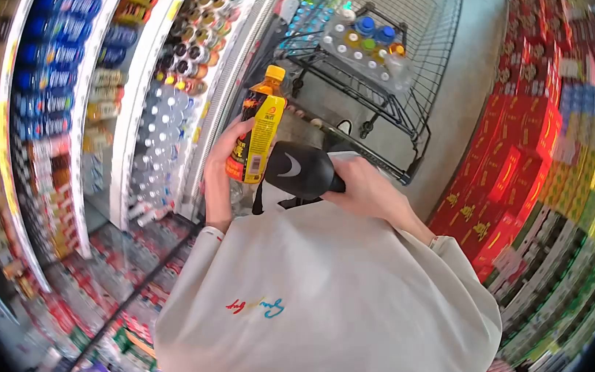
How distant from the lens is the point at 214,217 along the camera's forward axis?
404 mm

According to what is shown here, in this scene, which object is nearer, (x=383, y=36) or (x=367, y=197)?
(x=367, y=197)

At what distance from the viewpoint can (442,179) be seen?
1.38 m

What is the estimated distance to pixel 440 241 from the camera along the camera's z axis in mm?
331

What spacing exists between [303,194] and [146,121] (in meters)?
1.03

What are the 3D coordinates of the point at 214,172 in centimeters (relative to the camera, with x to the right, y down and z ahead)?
(-15.0, -2.3, 38.6)

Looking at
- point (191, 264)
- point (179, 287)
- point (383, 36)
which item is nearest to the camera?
point (179, 287)

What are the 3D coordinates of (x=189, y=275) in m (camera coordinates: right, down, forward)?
(-0.157, 0.135, 0.285)

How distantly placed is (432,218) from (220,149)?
1540mm

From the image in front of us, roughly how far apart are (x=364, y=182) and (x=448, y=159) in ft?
4.76

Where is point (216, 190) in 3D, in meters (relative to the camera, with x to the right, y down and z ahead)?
(-0.150, 0.010, 0.399)

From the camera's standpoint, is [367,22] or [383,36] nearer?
[367,22]

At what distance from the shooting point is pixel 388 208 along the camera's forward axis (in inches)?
11.65

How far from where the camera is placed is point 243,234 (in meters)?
0.38

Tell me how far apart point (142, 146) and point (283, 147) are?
39.53 inches

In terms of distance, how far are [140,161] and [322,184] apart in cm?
109.3

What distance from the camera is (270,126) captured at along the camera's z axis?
0.34 meters

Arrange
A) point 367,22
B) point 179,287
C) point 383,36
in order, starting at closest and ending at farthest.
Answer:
point 179,287, point 367,22, point 383,36

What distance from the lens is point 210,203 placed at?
399 millimetres

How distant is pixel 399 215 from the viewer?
0.30m

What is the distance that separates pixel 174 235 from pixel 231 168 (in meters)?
1.04

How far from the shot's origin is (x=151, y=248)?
1.20 metres

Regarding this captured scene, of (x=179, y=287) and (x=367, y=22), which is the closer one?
(x=179, y=287)
